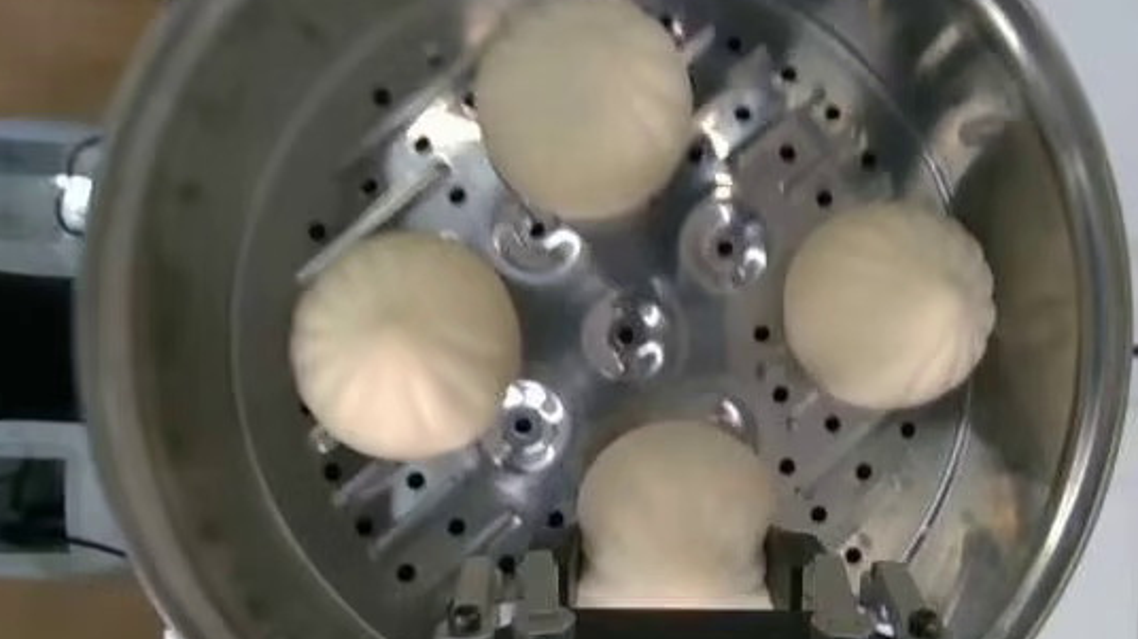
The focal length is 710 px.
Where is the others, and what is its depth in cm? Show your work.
Pixel: (582, 102)
Edges: (474, 105), (693, 105)
Size in pixels = 693 - 474 = 219 px
Real size ~ 7.4 cm
Depth = focal length * real size / size in pixels = 710 * 7.4 / 219 = 24.0 cm
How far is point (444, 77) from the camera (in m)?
0.257
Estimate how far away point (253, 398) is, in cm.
24.6
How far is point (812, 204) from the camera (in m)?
0.275
